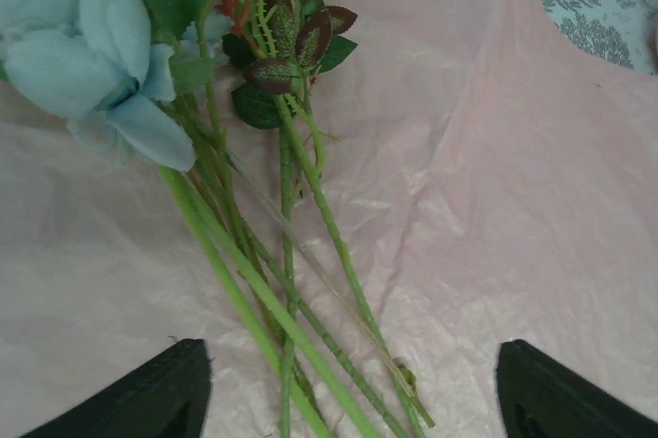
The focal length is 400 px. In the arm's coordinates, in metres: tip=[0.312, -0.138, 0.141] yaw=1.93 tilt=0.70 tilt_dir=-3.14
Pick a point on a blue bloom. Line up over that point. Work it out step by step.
Blue bloom: at (90, 70)
Where the gripper would land: (295, 331)
Offset right in the image ≈ -0.086 m
Offset up in the image ≈ 0.099 m
Image right, in the arm's axes = (cos(yaw), sin(yaw)) = (cos(1.93), sin(1.93)) = (-0.352, 0.936)
Image up, in the arm's axes = (-sin(yaw), cos(yaw)) = (-0.936, -0.352)
Move = offset right * image right + offset up * image up = -0.086 * (-0.352, 0.936) + 0.099 * (-0.936, -0.352) = (-0.062, -0.115) m
Target = tip + move = (0.312, -0.138) + (-0.062, -0.115) = (0.250, -0.253) m
Distance to move = sqrt((-0.062)^2 + (-0.115)^2) = 0.131 m
Lined up to begin with (within 0.02 m)? 0.131 >= 0.02, so no
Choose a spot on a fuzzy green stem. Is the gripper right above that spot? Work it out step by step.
Fuzzy green stem: at (196, 214)
Where the gripper would land: (295, 331)
Offset right in the image ≈ -0.050 m
Offset up in the image ≈ 0.056 m
Image right, in the arm's axes = (cos(yaw), sin(yaw)) = (cos(1.93), sin(1.93)) = (-0.352, 0.936)
Image up, in the arm's axes = (-sin(yaw), cos(yaw)) = (-0.936, -0.352)
Move = offset right * image right + offset up * image up = -0.050 * (-0.352, 0.936) + 0.056 * (-0.936, -0.352) = (-0.035, -0.067) m
Target = tip + move = (0.312, -0.138) + (-0.035, -0.067) = (0.277, -0.205) m
Distance to move = sqrt((-0.035)^2 + (-0.067)^2) = 0.076 m
Lined up (within 0.02 m)? 0.076 >= 0.02, so no
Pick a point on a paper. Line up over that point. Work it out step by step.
Paper: at (529, 175)
Where the gripper would land: (295, 331)
Offset right in the image ≈ 0.168 m
Offset up in the image ≈ 0.100 m
Image right, in the arm's axes = (cos(yaw), sin(yaw)) = (cos(1.93), sin(1.93)) = (-0.352, 0.936)
Image up, in the arm's axes = (-sin(yaw), cos(yaw)) = (-0.936, -0.352)
Move = offset right * image right + offset up * image up = 0.168 * (-0.352, 0.936) + 0.100 * (-0.936, -0.352) = (-0.153, 0.122) m
Target = tip + move = (0.312, -0.138) + (-0.153, 0.122) = (0.159, -0.016) m
Distance to move = sqrt((-0.153)^2 + 0.122^2) = 0.196 m
Lined up to begin with (within 0.02 m)? 0.196 >= 0.02, so no
